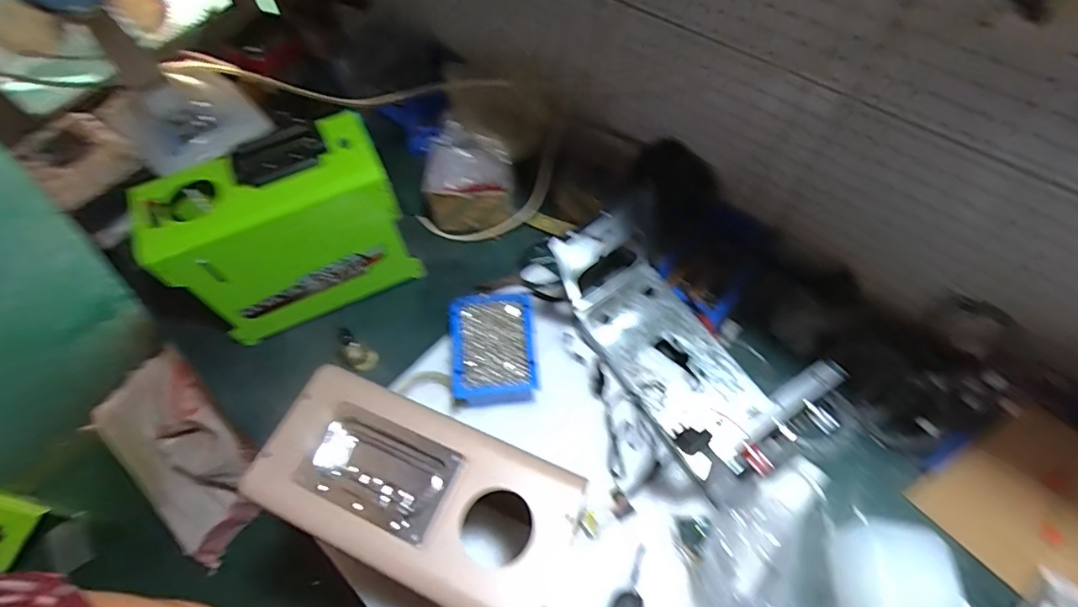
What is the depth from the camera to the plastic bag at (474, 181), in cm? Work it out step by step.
Edges: (448, 114), (448, 233)
Actual span across the line of sight ≈ 19.7 cm
Span in the image = 233 - 114 = 119 px
Focal length ≈ 520 px
Distance from the camera = focal length * actual span / span in the image = 520 * 19.7 / 119 = 86.1 cm
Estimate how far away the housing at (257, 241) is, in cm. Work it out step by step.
Edges: (136, 263), (385, 167)
Actual span across the line of sight ≈ 38.5 cm
Span in the image = sqrt((385 - 136)^2 + (263 - 167)^2) = 267 px
Distance from the camera = focal length * actual span / span in the image = 520 * 38.5 / 267 = 75.0 cm
